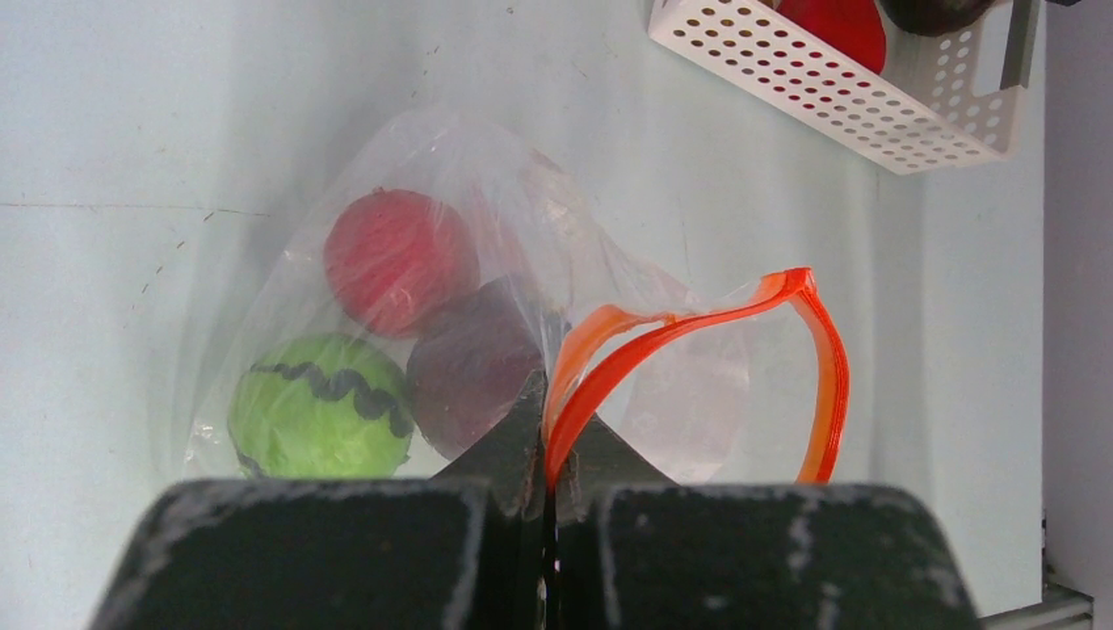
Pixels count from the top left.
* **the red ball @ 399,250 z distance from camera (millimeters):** 299
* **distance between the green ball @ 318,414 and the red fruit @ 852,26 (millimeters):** 412
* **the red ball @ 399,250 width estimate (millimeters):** 82
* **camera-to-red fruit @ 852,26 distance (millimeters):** 382
